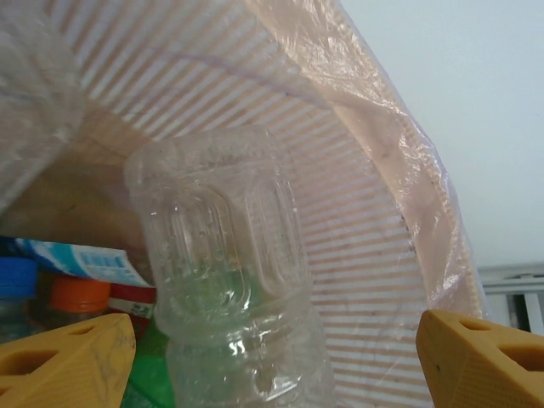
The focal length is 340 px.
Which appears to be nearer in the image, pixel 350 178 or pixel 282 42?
pixel 282 42

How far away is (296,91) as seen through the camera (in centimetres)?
12.2

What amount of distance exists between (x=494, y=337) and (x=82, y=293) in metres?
0.189

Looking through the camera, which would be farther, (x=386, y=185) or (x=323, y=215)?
(x=323, y=215)

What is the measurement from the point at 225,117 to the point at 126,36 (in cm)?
4.7

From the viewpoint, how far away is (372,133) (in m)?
0.130

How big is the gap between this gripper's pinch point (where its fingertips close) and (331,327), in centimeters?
9.8

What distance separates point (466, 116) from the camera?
20.39 inches

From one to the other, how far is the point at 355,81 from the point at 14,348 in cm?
12.2

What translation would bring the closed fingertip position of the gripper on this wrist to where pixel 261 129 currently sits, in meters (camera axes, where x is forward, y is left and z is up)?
(0.047, 0.005, 0.066)

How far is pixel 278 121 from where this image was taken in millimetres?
137

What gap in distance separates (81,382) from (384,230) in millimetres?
134

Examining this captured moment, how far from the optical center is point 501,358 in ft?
0.210

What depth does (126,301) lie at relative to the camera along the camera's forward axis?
0.210 meters

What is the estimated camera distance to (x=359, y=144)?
0.136 metres

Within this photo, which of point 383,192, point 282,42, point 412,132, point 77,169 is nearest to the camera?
point 282,42

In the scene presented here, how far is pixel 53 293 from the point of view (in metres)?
0.184

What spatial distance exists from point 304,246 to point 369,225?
43 mm

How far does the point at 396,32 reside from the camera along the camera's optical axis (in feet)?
1.410

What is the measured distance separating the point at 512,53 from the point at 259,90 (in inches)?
18.11

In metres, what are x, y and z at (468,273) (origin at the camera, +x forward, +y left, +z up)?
(0.145, -0.088, -0.030)

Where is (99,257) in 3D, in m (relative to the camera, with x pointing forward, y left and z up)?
(0.153, 0.078, -0.025)

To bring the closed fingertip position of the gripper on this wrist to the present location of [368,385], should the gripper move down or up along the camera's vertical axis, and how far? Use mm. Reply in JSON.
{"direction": "down", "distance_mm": 50}

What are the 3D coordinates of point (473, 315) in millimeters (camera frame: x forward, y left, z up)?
(143, -88, -48)

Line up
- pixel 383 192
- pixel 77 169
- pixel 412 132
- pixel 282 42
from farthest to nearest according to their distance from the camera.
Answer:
pixel 77 169 > pixel 383 192 > pixel 412 132 > pixel 282 42

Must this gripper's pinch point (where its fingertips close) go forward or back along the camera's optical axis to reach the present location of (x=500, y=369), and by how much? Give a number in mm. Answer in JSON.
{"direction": "back", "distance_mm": 32}
